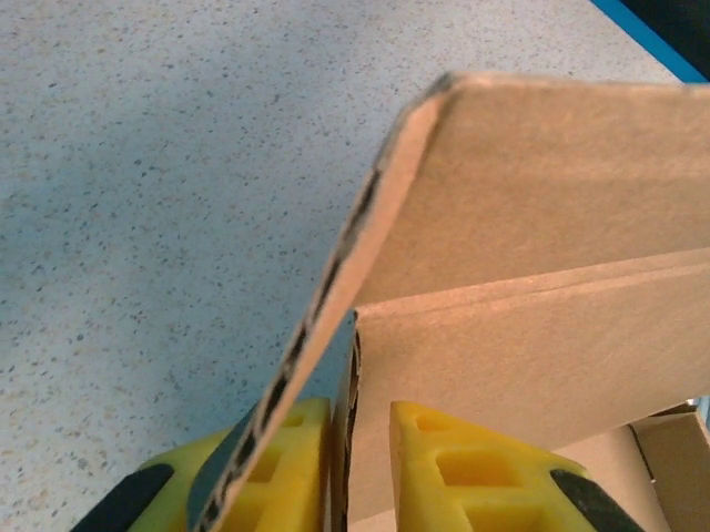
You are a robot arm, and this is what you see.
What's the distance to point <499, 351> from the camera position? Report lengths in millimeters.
~125 millimeters
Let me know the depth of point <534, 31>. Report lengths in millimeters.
~449 millimeters
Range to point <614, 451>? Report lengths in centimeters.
~30.5 centimeters
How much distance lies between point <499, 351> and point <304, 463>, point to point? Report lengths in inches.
~3.1 inches
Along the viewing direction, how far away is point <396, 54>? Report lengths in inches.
~14.6 inches
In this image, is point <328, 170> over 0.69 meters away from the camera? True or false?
false
